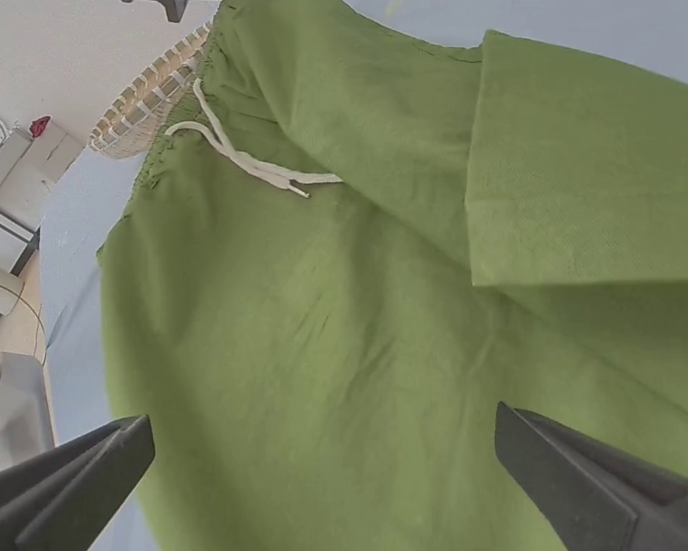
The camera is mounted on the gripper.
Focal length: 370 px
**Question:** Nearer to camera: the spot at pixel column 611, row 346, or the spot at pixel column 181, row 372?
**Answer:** The spot at pixel column 611, row 346.

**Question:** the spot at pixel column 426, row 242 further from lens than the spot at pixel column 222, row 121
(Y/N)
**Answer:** N.

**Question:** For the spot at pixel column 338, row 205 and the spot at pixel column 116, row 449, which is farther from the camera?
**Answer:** The spot at pixel column 338, row 205.

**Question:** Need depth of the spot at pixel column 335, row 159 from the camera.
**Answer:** 19.8 cm.

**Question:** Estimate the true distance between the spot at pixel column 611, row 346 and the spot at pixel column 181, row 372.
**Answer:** 21.2 cm.

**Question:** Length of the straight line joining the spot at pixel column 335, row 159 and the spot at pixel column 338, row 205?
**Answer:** 2.6 cm.

